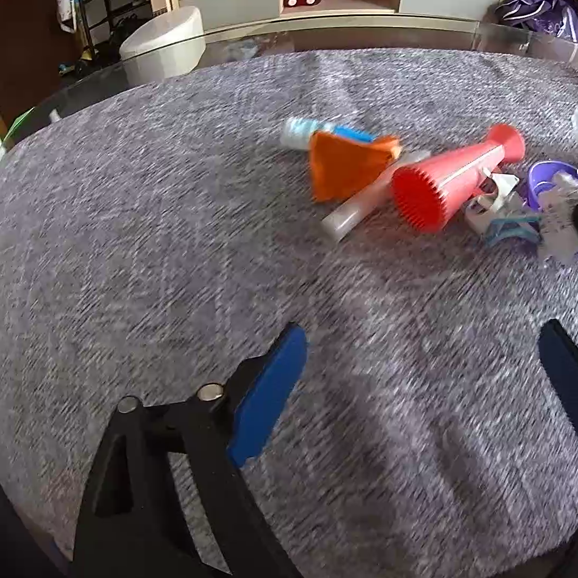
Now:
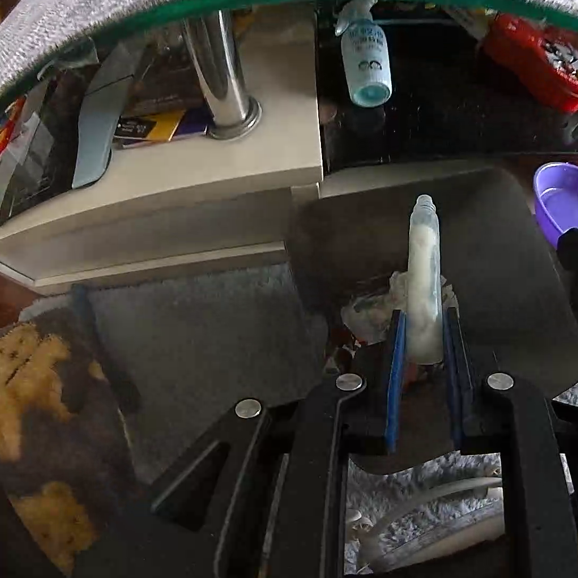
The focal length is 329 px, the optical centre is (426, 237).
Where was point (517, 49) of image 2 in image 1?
hidden
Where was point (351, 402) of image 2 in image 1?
on the gripper
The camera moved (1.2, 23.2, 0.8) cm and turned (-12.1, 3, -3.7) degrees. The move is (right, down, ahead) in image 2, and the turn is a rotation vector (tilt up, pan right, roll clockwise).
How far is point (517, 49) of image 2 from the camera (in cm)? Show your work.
In image 1: hidden, so can't triangulate
Estimated depth ≈ 32.9 cm
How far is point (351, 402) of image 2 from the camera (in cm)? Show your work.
In image 1: it moves with the camera, so can't triangulate
Estimated depth ≈ 7.1 cm
